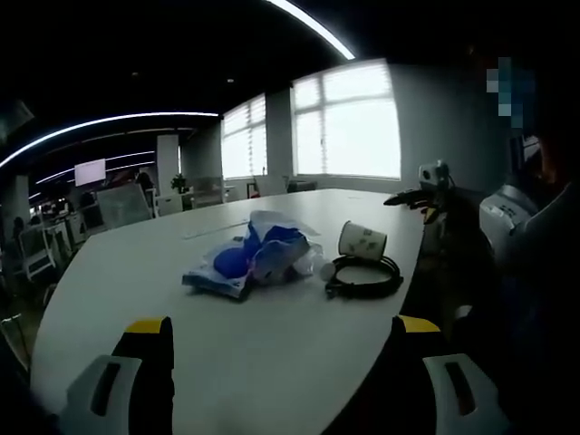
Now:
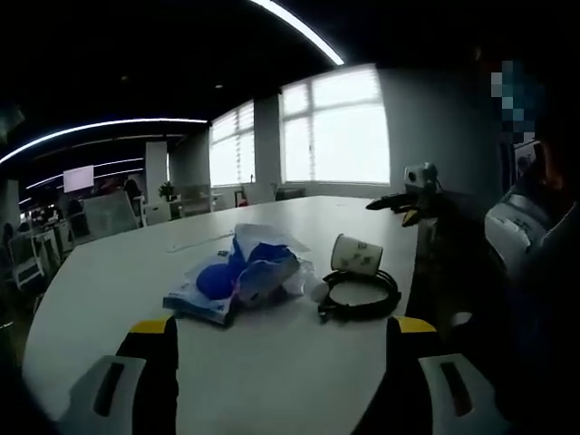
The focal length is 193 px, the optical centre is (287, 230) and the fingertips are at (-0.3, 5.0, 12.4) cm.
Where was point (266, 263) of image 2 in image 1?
[279, 243]
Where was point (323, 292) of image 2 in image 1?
[331, 272]
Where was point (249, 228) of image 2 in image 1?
[263, 214]
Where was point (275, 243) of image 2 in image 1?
[288, 226]
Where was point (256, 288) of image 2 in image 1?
[270, 267]
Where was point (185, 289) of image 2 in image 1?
[203, 269]
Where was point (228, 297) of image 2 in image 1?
[244, 275]
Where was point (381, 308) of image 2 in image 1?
[384, 289]
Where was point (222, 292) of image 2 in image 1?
[238, 272]
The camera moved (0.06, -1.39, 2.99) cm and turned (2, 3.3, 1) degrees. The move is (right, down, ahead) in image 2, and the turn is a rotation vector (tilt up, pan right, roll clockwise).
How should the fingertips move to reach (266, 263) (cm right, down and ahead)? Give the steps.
Match in image 1: (279, 243)
Lens distortion: small
Without the rotation = (279, 243) rotated by (-2, -3.3, -1) degrees = (268, 250)
Disparity in y = 250 - 263 = -13 px
Pixels from centre = 250 - 230 = 20 px
Depth = (focal length · move down - pixels from centre · move ahead) / disparity = (193 · (-1.39) - 20 · 2.99) / (-13) = (-268.27 - 59.8) / (-13) = -328.07 / (-13) = 25.2 cm
Right of the camera = (x - centre x) · depth / focal length = (266 - 287) · 25.2 / 193 = -2.7 cm
Down from the camera = (y - centre y) · depth / focal length = (263 - 230) · 25.2 / 193 = 4.3 cm
From the fingertips = (right, down, depth) - fingertips = (-2.7, 4.3, 25.2) - (-0.3, 5.0, 12.4) = (-2.4, -0.7, 12.8) cm
Between the fingers? no
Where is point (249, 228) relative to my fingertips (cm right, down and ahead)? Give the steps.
Match in image 1: (263, 214)
Lens distortion: small
Without the rotation = (263, 214) rotated by (-2, -3.3, -1) degrees = (251, 221)
Disparity in y = 221 - 228 = -7 px, too small to triangulate
Estimated depth ≈ 35.3 cm
Right of the camera = (x - centre x) · depth / focal length = (249 - 287) · 35.3 / 193 = -7.0 cm
Down from the camera = (y - centre y) · depth / focal length = (228 - 230) · 35.3 / 193 = -0.4 cm
From the fingertips = (right, down, depth) - fingertips = (-7.0, -0.4, 35.3) - (-0.3, 5.0, 12.4) = (-6.7, -5.4, 22.9) cm
Between the fingers? no
